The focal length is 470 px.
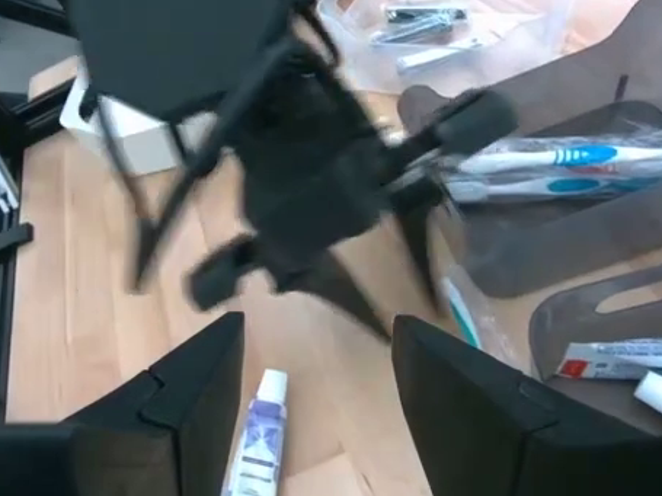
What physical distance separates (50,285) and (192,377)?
16.44 inches

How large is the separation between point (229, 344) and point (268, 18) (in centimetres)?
10.8

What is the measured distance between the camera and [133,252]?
0.411m

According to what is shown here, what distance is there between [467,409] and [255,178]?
13.8 cm

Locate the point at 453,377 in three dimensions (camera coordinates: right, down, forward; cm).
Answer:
(1.9, 2.1, 7.7)

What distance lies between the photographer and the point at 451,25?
0.477 m

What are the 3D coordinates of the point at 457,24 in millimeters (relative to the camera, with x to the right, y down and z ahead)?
(124, -222, 482)

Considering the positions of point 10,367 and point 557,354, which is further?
point 10,367

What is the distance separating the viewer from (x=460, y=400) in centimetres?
7.5

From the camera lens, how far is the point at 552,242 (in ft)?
0.847

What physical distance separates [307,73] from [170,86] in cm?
6.9

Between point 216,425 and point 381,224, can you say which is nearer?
point 216,425

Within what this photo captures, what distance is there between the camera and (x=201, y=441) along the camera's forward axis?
69 millimetres

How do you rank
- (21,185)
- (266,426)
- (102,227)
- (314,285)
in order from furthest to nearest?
(21,185), (102,227), (266,426), (314,285)

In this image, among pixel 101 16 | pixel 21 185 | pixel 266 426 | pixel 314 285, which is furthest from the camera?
pixel 21 185

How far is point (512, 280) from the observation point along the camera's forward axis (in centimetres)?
29.2

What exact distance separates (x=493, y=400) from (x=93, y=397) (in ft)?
1.135

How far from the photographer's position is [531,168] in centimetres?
33.1

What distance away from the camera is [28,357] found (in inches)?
14.58

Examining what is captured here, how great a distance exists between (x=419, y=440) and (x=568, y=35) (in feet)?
1.474

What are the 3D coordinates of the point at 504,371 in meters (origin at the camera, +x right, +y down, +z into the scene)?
(0.027, 0.020, 0.078)

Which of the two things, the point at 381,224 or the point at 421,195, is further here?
the point at 381,224

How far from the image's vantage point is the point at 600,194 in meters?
0.328
